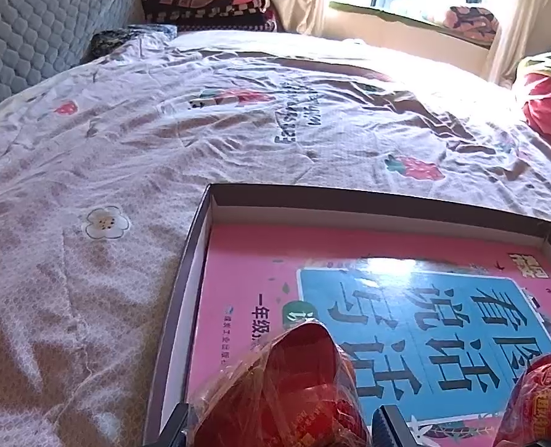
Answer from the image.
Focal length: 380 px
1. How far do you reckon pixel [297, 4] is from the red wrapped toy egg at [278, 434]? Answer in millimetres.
2601 mm
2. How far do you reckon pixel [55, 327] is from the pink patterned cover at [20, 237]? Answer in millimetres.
94 mm
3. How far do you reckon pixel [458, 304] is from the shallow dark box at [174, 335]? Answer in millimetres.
172 mm
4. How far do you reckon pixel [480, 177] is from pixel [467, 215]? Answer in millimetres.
178 mm
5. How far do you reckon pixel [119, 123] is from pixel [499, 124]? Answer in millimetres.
660 mm
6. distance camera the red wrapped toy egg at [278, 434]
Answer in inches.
3.0 in
